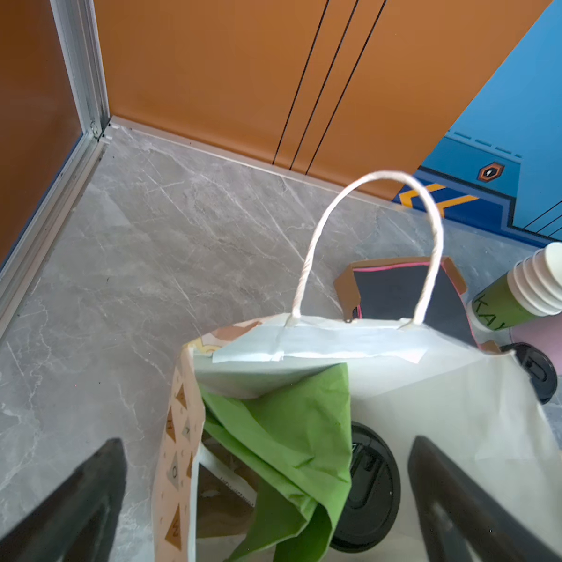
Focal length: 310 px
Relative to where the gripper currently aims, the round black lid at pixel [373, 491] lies 8.3 centimetres right and 17.1 centimetres down.
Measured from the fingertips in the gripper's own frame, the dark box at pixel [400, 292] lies 20.3 centimetres right, 15.3 centimetres down and 36.4 centimetres forward.
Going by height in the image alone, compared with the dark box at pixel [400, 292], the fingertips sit lower.
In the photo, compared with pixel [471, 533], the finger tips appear higher.
